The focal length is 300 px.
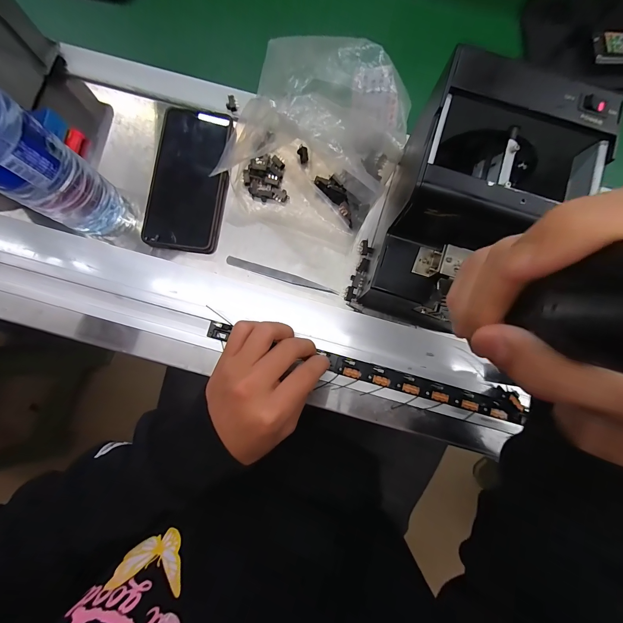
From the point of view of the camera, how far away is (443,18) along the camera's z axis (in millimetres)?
427

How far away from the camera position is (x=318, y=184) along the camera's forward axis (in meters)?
0.344

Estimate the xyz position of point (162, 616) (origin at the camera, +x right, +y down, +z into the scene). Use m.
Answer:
(-0.094, 0.192, 0.189)

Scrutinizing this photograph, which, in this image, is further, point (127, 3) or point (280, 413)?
point (127, 3)

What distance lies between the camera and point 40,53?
34.8cm

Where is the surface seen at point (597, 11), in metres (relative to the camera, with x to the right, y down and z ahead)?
(0.353, -0.370, 0.370)

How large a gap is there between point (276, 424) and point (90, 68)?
502 millimetres

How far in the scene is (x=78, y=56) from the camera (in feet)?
1.245

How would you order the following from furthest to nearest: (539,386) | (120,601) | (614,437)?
(120,601)
(614,437)
(539,386)

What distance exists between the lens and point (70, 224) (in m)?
0.317

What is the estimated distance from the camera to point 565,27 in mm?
375

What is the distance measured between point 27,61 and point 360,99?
0.375m

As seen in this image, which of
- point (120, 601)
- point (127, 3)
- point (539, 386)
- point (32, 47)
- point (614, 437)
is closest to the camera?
point (539, 386)

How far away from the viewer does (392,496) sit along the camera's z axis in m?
0.398

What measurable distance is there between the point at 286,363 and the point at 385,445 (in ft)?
0.865

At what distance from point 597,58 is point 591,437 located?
466 mm

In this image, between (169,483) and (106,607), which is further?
(169,483)

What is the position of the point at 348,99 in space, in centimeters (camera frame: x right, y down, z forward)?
(3.9, -22.6, 31.9)

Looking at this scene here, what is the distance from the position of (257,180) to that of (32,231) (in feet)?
1.215

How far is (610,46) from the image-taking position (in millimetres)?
364

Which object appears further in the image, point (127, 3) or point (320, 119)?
point (127, 3)

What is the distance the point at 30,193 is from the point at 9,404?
116.1 centimetres

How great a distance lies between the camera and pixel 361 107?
1.049ft
